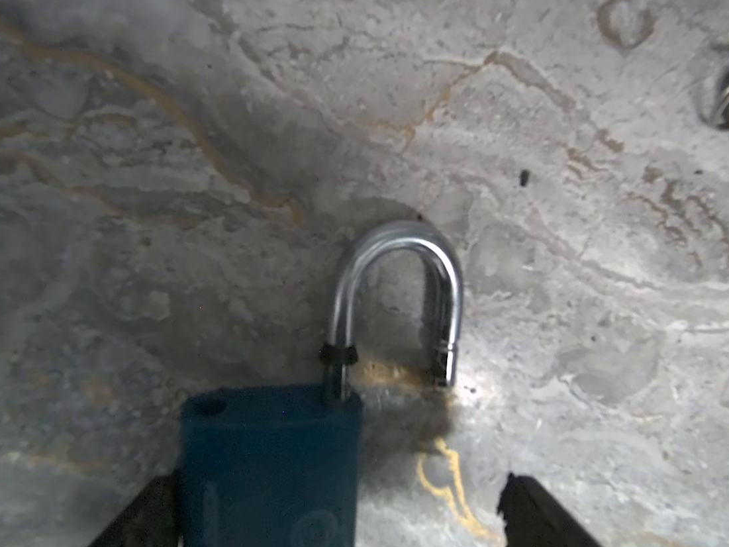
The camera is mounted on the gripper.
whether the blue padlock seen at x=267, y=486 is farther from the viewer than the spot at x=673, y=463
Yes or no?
no
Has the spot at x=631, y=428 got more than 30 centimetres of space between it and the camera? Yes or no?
no
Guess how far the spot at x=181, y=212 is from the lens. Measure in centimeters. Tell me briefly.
8.8 centimetres.
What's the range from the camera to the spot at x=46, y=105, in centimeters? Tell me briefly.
Depth: 7.9 centimetres.
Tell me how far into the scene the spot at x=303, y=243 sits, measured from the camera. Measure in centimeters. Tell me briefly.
It's roughly 9.5 centimetres from the lens.
